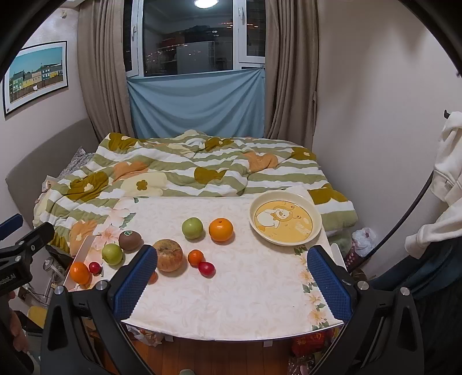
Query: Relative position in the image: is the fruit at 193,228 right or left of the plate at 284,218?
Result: left
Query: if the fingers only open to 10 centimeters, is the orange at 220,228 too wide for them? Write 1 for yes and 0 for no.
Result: 0
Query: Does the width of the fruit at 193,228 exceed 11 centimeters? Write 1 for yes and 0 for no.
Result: 0
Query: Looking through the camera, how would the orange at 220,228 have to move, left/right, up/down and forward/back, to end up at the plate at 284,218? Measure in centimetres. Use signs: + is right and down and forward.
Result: +17.2, -1.4, +7.2
